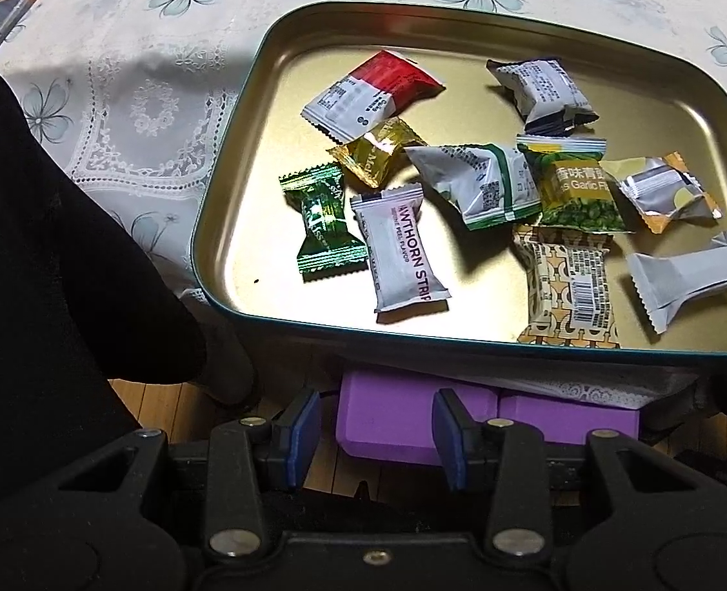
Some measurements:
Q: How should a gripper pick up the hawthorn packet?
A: Gently, across its narrow middle
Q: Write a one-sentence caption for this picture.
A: An assortment of individually wrapped treats lies scattered on a metallic tray above a robot gripper.
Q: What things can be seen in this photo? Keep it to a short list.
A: Wrapped snacks, gold tray, floral tablecloth, purple blocks, black gripper
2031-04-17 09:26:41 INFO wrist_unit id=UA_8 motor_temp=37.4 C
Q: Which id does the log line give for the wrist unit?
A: The wrist unit's id is UA_8.
Q: Say how much deeper the surface at (349,20) sits than the white hawthorn strip at (400,249).
A: ~5.2 centimeters
